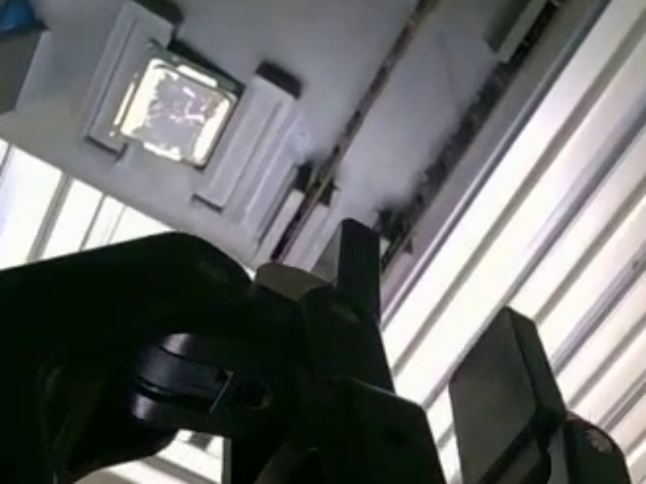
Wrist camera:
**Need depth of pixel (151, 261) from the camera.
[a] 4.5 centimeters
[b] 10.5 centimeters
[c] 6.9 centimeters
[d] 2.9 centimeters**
b

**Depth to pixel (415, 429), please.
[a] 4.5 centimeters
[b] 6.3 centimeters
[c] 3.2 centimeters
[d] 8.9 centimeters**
d

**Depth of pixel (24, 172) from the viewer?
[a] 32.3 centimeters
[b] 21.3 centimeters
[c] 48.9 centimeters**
a

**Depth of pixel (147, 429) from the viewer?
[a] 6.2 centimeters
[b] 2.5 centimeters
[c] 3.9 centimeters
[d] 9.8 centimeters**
d

